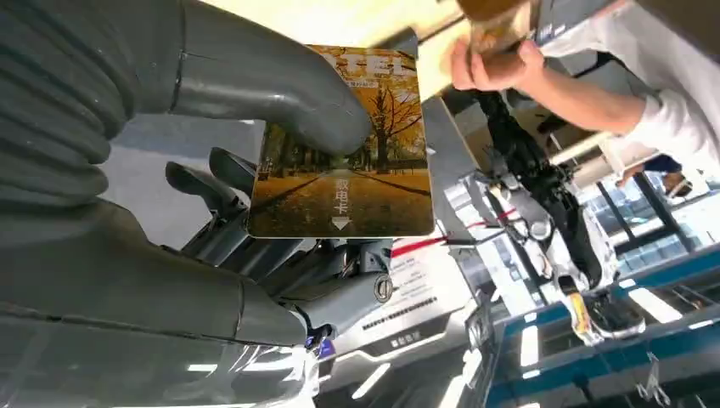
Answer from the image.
Q: Is point (x=496, y=184) at less than 10 feet from the camera? Answer in JSON.
A: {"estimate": true}
